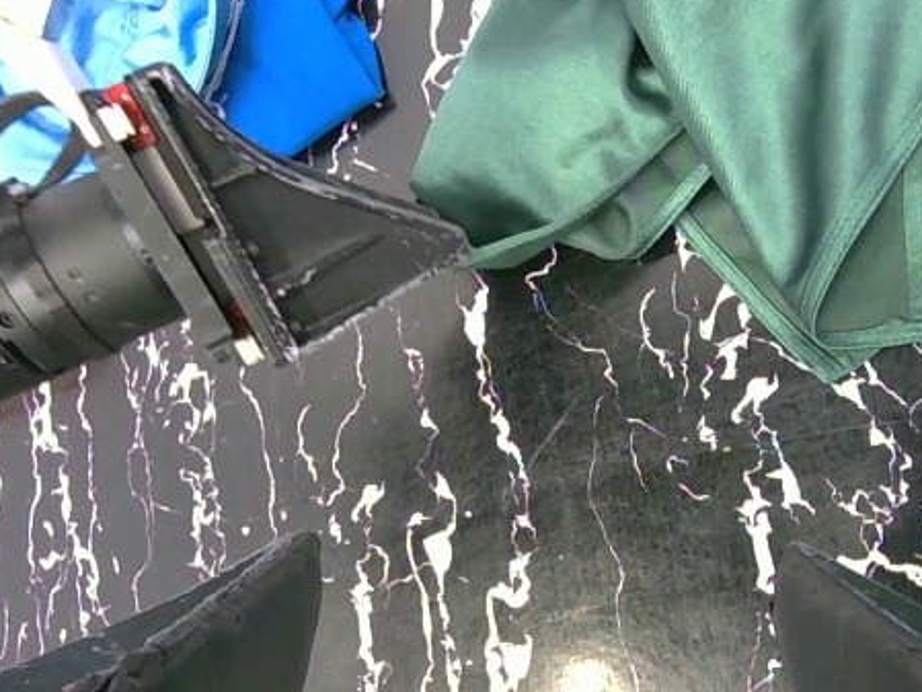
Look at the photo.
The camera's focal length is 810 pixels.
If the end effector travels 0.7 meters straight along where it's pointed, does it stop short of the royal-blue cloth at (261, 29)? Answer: no
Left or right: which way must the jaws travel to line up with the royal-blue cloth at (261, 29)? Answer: left
